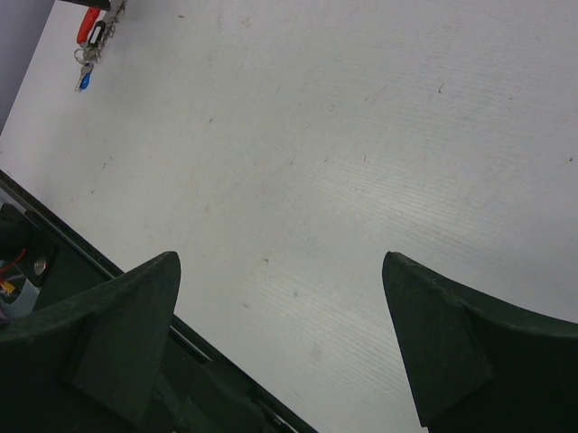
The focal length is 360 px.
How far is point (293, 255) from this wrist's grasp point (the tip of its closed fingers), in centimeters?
19.6

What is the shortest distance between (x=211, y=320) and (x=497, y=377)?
1.110 feet

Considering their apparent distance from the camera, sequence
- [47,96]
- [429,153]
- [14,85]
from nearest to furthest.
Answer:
1. [429,153]
2. [47,96]
3. [14,85]

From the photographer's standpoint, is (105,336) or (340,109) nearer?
(105,336)

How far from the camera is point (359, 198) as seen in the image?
1.058 ft

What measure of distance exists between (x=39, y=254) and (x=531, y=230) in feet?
2.06

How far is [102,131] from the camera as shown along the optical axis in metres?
0.54

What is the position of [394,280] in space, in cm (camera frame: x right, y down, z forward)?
(4.0, 2.5, 13.3)

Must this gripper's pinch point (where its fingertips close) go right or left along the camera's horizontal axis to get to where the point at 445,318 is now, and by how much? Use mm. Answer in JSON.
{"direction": "right", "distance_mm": 44}

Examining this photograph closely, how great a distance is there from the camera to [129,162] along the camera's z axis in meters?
0.49

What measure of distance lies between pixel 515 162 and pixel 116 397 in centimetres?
29.5

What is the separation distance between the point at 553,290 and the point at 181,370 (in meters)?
0.35

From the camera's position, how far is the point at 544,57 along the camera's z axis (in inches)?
10.73

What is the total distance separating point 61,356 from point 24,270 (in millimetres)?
608

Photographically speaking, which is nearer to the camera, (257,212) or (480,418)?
(480,418)

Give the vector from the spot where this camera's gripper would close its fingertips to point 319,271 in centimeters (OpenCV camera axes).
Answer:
(3.3, 3.4, 17.9)

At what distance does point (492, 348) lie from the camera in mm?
72

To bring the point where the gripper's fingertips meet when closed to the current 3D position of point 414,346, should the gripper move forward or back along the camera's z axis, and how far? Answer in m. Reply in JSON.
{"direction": "back", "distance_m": 0.035}

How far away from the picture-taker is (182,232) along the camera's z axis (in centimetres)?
41.9

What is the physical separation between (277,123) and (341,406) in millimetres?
279

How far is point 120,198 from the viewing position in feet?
1.59

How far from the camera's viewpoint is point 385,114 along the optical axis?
1.069ft

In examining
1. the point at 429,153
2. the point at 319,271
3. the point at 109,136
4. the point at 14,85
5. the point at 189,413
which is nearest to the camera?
the point at 429,153

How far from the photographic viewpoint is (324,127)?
1.160 feet

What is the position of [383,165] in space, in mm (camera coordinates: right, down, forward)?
(86, -45, 318)

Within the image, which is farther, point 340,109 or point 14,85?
point 14,85

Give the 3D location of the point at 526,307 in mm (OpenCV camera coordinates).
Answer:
(169, 65, 249)
